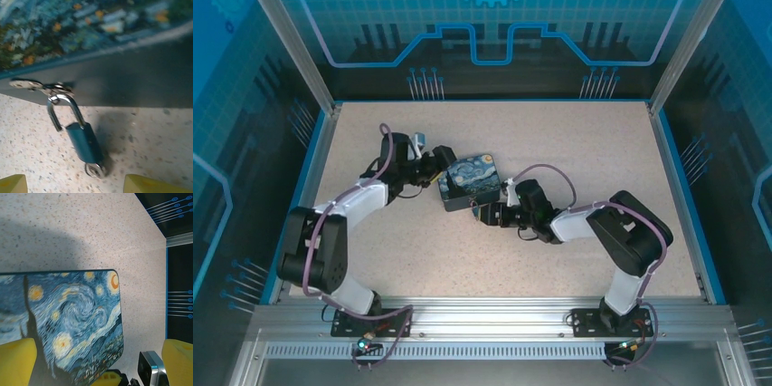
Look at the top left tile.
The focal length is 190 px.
Distance from the fingertips to the padlock seen at (x=81, y=136): 0.028 metres.
In the wrist camera image, pointing straight at the hasp seen at (x=38, y=86) requires the gripper to move up.
Looking down the gripper's axis, the fingertips are behind the hasp seen at (x=38, y=86) by 0.021 metres.
Relative to my fingers, the hasp seen at (x=38, y=86) is on my left.
